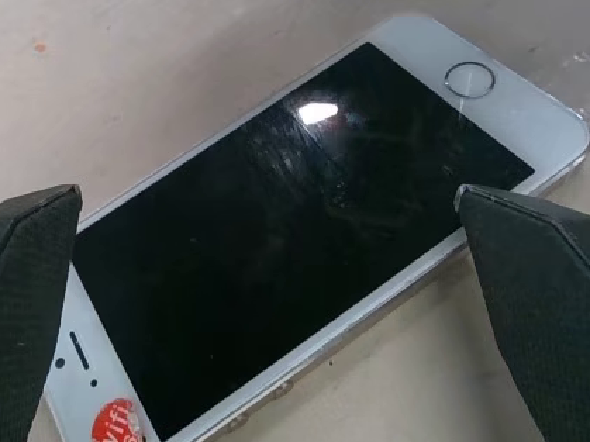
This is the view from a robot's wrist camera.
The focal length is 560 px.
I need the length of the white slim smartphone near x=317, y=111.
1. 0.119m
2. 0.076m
1.
